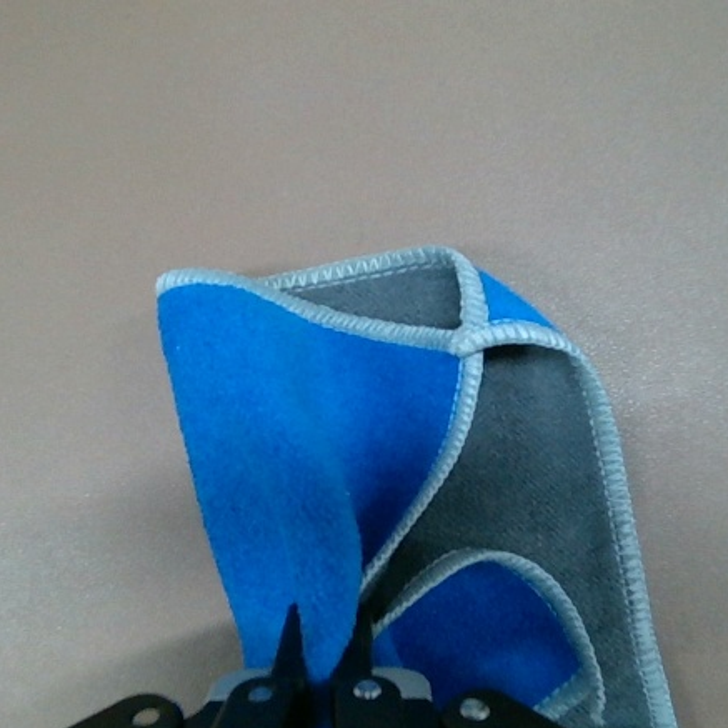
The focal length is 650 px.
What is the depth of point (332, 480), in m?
0.14
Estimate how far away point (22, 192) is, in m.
0.22
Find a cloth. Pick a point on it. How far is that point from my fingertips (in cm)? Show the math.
Where the fingertips would meet: pixel (331, 637), depth: about 16.4 cm
Cloth: pixel (405, 448), depth: about 16.5 cm
Ahead = object depth - fingertip depth = 16.5 - 16.4 = 0.1 cm
Right of the fingertips: about 1.9 cm
Down from the fingertips: about -4.8 cm
Total distance = sqrt(ahead^2 + right^2 + down^2) = sqrt(0.1^2 + 1.9^2 + (-4.8)^2) = 5.2 cm
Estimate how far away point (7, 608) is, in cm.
21.0
